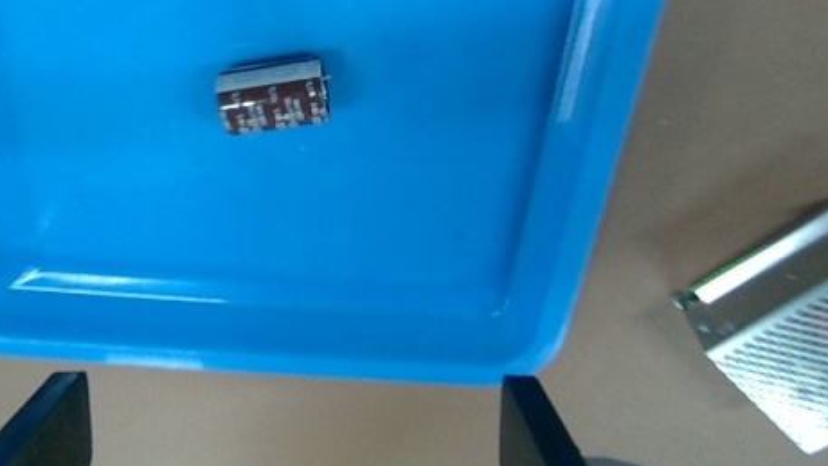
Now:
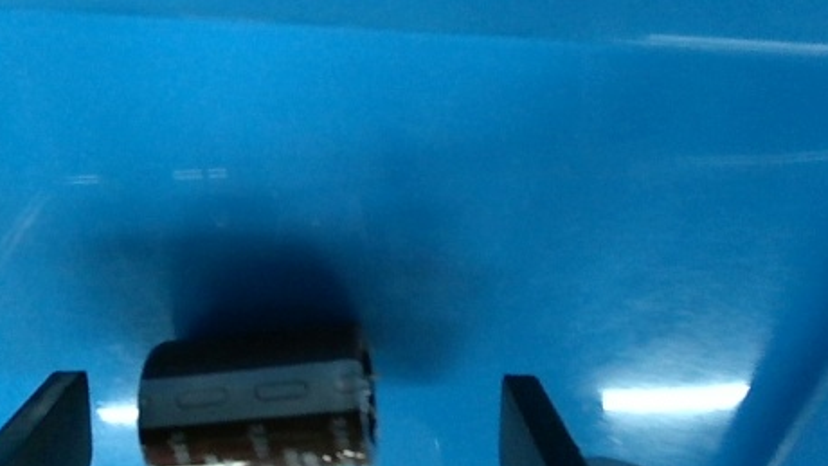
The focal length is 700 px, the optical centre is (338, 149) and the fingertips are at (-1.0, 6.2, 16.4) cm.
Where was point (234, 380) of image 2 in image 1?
[263, 70]
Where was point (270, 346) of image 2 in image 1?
[278, 60]
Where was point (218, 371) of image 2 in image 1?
[256, 68]
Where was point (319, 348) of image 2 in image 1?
[301, 58]
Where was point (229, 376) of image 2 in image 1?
[261, 69]
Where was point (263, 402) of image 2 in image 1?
[275, 77]
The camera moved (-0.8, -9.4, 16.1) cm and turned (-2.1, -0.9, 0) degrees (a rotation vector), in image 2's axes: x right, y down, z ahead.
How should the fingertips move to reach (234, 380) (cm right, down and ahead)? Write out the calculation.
Same point in image 1: (263, 70)
Lens distortion: small
Corrected for the turn = (263, 70) rotated by (2.1, 0.9, 0) degrees = (274, 44)
Disparity in y = 44 - 380 = -336 px
Pixels from centre = 44 - 149 = -105 px
Depth = (focal length * move down - pixels from centre * move ahead) / disparity = (700 * (-9.4) - (-105) * 16.1) / (-336) = (-6580 - (-1690.5)) / (-336) = -4889.5 / (-336) = 14.6 cm
Right of the camera = (x - centre x) * depth / focal length = (234 - 338) * 14.6 / 700 = -2.2 cm
Down from the camera = (y - centre y) * depth / focal length = (380 - 149) * 14.6 / 700 = 4.8 cm
From the fingertips = (right, down, depth) - fingertips = (-2.2, 4.8, 14.6) - (-1.0, 6.2, 16.4) = (-1.2, -1.4, -1.8) cm
Between the fingers? maybe
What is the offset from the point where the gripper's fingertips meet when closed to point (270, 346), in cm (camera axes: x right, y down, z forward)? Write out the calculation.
Same point in image 1: (278, 60)
Lens distortion: small
Corrected for the turn = (278, 60) rotated by (2.1, 0.9, 0) degrees = (289, 34)
Disparity in y = 34 - 346 = -312 px
Pixels from centre = 34 - 149 = -115 px
Depth = (focal length * move down - pixels from centre * move ahead) / disparity = (700 * (-9.4) - (-115) * 16.1) / (-312) = (-6580 - (-1851.5)) / (-312) = -4728.5 / (-312) = 15.2 cm
Right of the camera = (x - centre x) * depth / focal length = (270 - 338) * 15.2 / 700 = -1.5 cm
Down from the camera = (y - centre y) * depth / focal length = (346 - 149) * 15.2 / 700 = 4.3 cm
From the fingertips = (right, down, depth) - fingertips = (-1.5, 4.3, 15.2) - (-1.0, 6.2, 16.4) = (-0.5, -1.9, -1.2) cm
Between the fingers? no
